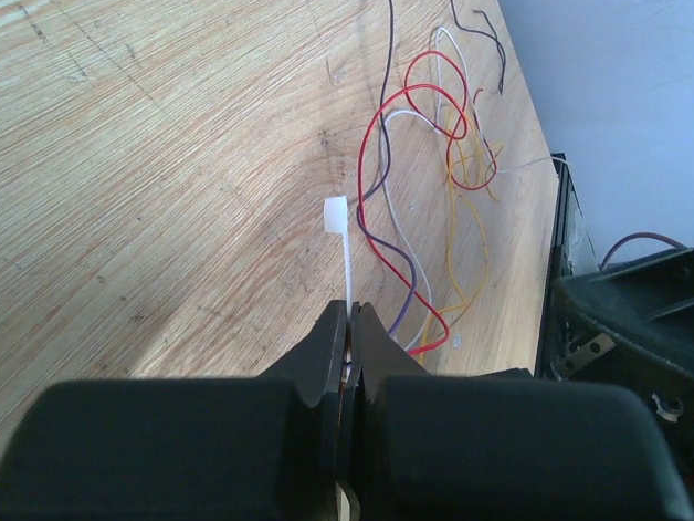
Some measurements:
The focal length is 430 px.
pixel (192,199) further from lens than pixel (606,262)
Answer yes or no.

no

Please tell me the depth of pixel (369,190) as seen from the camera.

263 mm

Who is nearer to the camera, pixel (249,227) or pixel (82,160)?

pixel (82,160)

